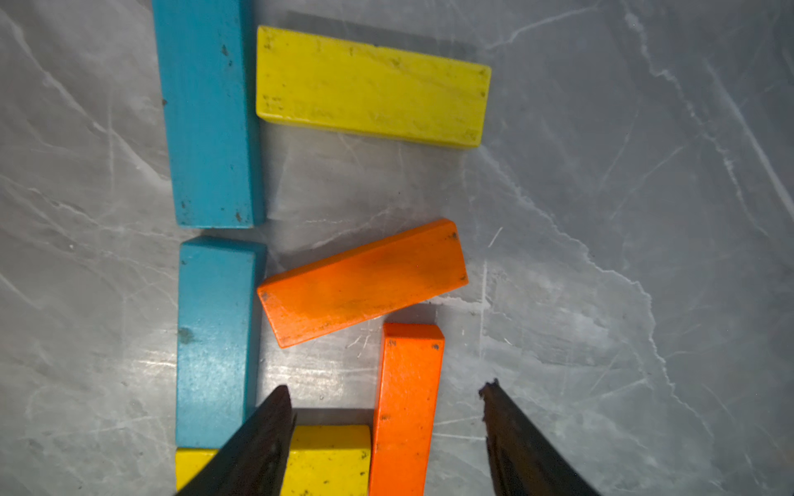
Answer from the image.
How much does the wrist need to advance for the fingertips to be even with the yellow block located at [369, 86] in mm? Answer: 59 mm.
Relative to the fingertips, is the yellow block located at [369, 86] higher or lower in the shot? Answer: Higher.
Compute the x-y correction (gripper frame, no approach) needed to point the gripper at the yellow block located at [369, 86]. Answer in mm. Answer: Left 9 mm, up 90 mm.
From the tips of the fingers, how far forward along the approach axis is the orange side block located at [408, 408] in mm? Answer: 27 mm.
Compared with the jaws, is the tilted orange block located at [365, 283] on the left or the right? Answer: Left.
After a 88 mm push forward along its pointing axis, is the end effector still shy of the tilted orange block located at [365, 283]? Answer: Nope.
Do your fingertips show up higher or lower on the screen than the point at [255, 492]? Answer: Higher.
